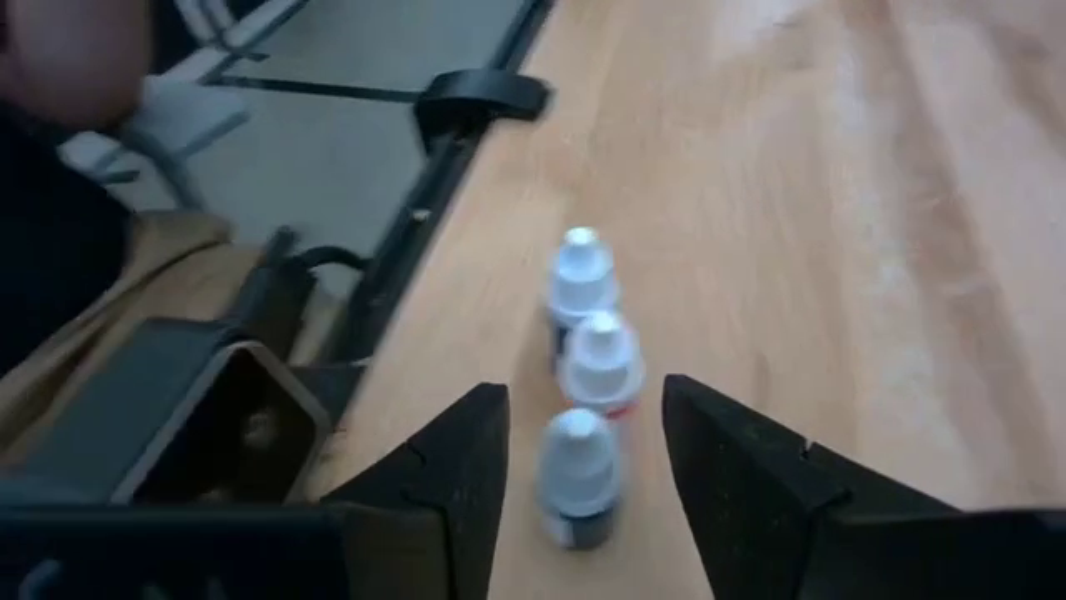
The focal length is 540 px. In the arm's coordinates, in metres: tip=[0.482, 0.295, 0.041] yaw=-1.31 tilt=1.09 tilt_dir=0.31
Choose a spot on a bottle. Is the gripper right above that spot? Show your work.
Bottle: pixel (578, 482)
Spot straight below the gripper: (588, 410)
Error right in the image ≈ -0.002 m
Error up in the image ≈ -0.017 m
Image right, in the arm's axes = (cos(yaw), sin(yaw)) = (cos(-1.31), sin(-1.31)) = (0.258, -0.966)
Image up, in the arm's axes = (-sin(yaw), cos(yaw)) = (0.966, 0.258)
Move = error right × image right + error up × image up = -0.002 × (0.258, -0.966) + (-0.017) × (0.966, 0.258) = (-0.017, -0.002) m
New position = tip + move = (0.482, 0.295) + (-0.017, -0.002) = (0.465, 0.293) m
Length of the move = √((-0.017)² + (-0.002)²) = 0.017 m
Lined up (within 0.02 m)? 0.017 < 0.02, so yes
